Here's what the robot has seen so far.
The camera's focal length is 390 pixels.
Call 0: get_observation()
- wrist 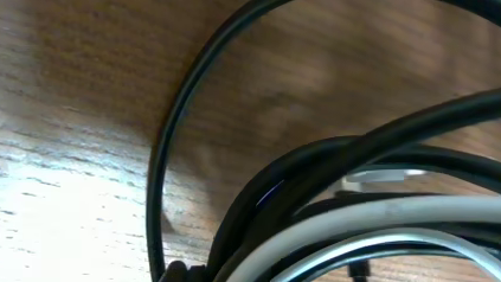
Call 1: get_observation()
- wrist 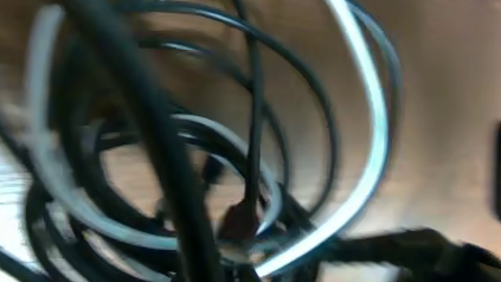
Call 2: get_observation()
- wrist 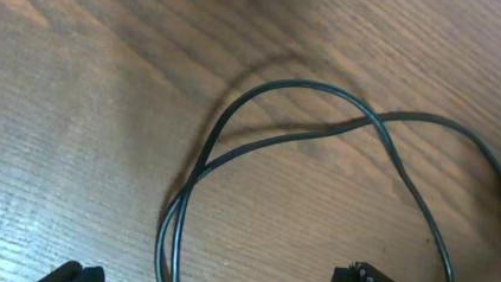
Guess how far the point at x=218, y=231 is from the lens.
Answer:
23.3 cm
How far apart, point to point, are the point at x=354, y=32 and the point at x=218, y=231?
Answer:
15.7 cm
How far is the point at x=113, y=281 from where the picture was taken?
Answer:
21.1 cm
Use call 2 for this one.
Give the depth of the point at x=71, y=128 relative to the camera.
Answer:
20.0 cm
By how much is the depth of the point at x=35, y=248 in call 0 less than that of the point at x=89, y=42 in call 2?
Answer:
9.2 cm
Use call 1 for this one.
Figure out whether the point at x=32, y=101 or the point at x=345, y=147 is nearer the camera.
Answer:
the point at x=32, y=101
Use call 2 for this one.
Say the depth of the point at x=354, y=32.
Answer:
26.2 cm
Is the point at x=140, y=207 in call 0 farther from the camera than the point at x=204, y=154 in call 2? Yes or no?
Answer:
no
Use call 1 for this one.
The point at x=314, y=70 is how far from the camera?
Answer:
23.6 cm
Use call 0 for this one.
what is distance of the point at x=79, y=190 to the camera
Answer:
10.9 cm
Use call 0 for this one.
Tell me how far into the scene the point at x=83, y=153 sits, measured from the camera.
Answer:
10.5 cm
